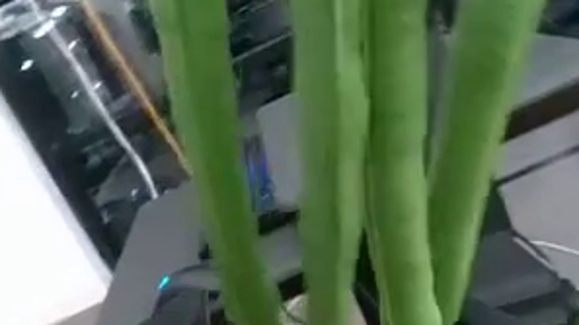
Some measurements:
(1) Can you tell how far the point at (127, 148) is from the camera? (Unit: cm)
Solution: 360.5 cm.
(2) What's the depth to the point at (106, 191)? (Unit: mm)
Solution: 3614 mm, roughly.
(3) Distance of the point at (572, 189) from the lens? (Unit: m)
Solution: Depth: 2.455 m.
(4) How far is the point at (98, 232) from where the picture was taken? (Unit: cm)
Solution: Close to 357.0 cm.
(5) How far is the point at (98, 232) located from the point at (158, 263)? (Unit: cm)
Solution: roughly 274.5 cm
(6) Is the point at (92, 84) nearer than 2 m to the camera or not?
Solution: No.
